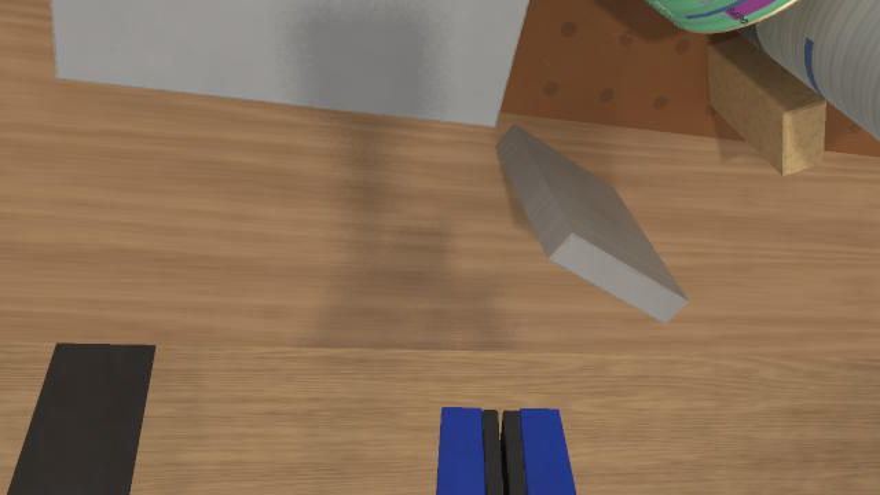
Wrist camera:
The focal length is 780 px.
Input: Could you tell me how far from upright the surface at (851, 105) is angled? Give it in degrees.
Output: 1°
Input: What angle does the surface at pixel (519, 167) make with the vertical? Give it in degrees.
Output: 0°
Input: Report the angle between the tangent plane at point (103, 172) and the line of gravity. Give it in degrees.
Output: 90°
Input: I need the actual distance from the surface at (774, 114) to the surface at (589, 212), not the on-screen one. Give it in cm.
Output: 6.9 cm
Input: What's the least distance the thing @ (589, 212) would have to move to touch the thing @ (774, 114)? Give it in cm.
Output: 5.1 cm
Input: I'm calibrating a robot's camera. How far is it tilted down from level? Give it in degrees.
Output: 53°
